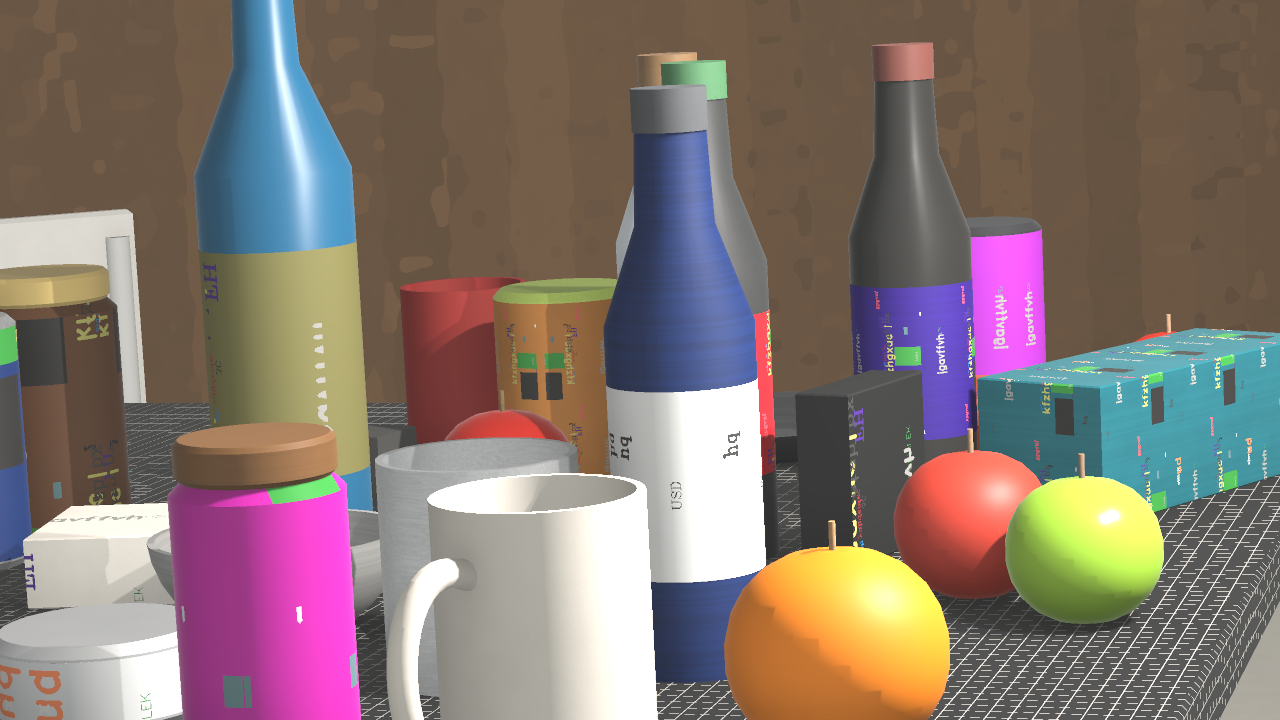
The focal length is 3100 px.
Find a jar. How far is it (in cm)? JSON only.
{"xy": [69, 386], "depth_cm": 155.3}
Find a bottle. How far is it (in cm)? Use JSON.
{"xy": [914, 254], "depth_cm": 149.7}
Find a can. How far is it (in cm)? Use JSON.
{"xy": [92, 664], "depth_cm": 116.6}
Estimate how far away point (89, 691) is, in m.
1.17
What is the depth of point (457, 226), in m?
4.58
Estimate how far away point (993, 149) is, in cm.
490.7
